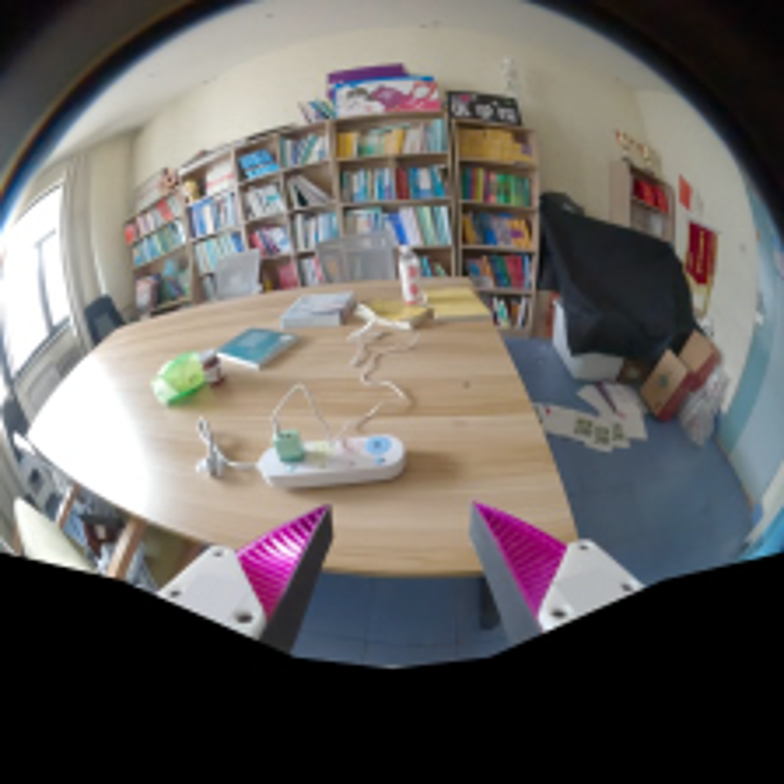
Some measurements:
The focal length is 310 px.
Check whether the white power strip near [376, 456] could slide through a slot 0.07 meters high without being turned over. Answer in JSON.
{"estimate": true}
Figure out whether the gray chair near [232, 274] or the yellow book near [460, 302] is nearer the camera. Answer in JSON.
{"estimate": "yellow book"}
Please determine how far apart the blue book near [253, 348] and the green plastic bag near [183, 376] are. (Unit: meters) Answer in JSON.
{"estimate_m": 0.231}
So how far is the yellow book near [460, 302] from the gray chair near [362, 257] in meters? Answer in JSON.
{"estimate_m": 0.966}
